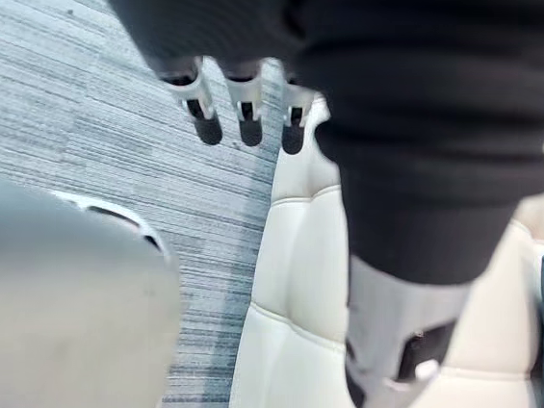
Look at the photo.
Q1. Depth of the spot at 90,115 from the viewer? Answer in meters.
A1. ~0.561 m

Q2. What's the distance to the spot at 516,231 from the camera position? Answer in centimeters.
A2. ~42.5 cm

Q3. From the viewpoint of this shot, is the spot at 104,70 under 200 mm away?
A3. no

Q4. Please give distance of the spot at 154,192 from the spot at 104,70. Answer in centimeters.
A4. ~25.6 cm

